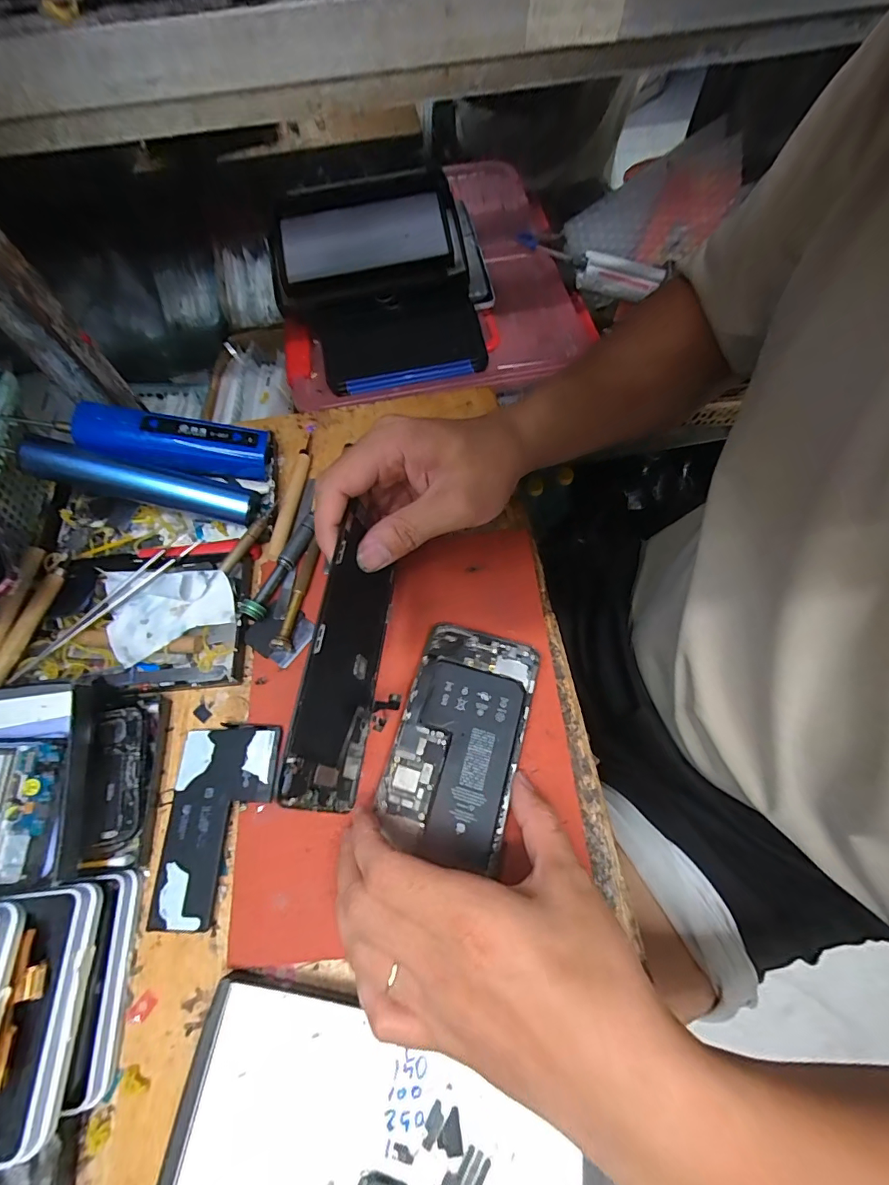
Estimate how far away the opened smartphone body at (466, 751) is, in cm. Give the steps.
Endpoints: (481, 632), (433, 864)
Actual span ~ 14.8 cm
Span in the image = sqrt((481 - 433)**2 + (864 - 632)**2) = 237 px
Focal length ~ 460 px
Depth = focal length * actual span / span in the image = 460 * 14.8 / 237 = 28.7 cm
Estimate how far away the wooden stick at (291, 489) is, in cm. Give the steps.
Endpoints: (312, 432), (271, 559)
Actual span ~ 11.0 cm
Span in the image = sqrt((312 - 271)**2 + (559 - 432)**2) = 133 px
Depth = focal length * actual span / span in the image = 460 * 11.0 / 133 = 38.0 cm
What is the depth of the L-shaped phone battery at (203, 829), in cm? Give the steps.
Endpoints: (240, 725), (197, 933)
Actual span ~ 12.6 cm
Span in the image = sqrt((240 - 197)**2 + (933 - 725)**2) = 212 px
Depth = focal length * actual span / span in the image = 460 * 12.6 / 212 = 27.3 cm
